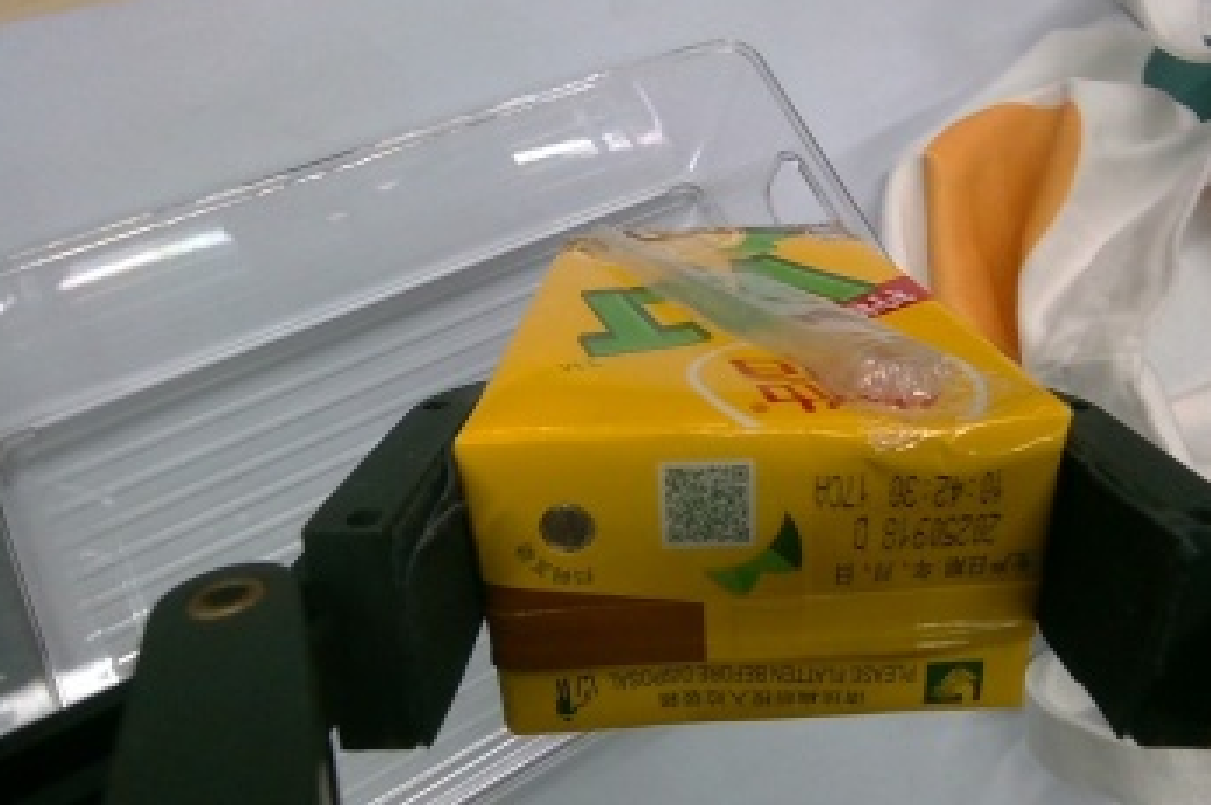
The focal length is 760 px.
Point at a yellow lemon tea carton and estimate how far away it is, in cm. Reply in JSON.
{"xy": [761, 533], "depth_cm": 7.9}
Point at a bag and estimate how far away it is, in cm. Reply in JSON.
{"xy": [1153, 215], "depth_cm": 23.7}
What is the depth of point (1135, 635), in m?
0.070
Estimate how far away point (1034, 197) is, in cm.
28.1
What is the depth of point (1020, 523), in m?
0.079
